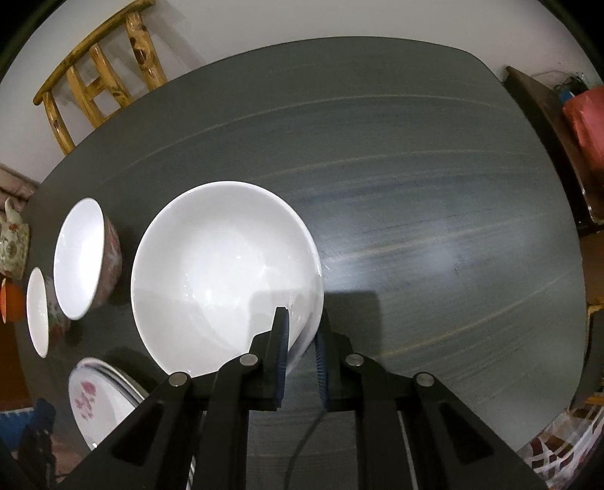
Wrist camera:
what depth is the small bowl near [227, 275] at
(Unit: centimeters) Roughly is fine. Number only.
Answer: 15
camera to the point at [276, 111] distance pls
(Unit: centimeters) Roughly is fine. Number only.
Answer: 20
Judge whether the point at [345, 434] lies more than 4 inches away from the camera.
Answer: Yes.
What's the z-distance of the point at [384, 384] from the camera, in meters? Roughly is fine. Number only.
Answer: 0.06
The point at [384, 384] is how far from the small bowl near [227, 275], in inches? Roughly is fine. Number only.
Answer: 5
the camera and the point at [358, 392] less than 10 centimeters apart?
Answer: Yes.
